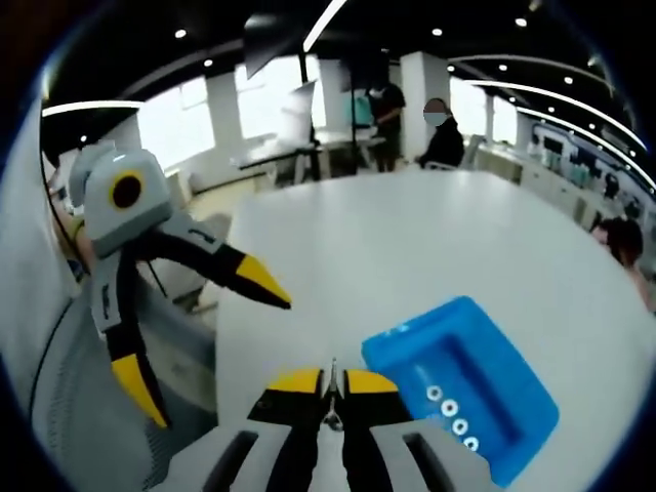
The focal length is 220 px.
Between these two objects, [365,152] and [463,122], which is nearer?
[365,152]

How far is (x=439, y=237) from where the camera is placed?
14.61 inches

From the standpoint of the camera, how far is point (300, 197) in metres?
0.579

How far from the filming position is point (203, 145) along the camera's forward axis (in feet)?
9.998

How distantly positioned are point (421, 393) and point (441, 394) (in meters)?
0.020

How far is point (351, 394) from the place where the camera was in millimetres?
75

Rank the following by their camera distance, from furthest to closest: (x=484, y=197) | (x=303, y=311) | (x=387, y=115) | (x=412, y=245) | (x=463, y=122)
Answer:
(x=463, y=122) → (x=387, y=115) → (x=484, y=197) → (x=412, y=245) → (x=303, y=311)

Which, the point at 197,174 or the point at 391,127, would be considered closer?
the point at 391,127

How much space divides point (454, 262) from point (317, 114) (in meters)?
3.939

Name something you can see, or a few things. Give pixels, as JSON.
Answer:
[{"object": "tweezers", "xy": [333, 411]}]

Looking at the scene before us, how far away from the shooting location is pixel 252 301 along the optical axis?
0.278 m

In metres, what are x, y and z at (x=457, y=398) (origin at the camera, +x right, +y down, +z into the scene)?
(0.120, 0.128, 0.149)

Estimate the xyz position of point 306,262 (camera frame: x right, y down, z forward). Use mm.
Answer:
(-37, 1, 338)

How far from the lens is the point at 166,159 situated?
2.911 meters

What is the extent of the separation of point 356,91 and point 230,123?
9.012 ft

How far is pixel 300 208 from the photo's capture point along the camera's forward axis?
0.515m

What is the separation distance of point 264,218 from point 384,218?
0.272m

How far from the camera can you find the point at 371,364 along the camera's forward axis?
15.0 cm
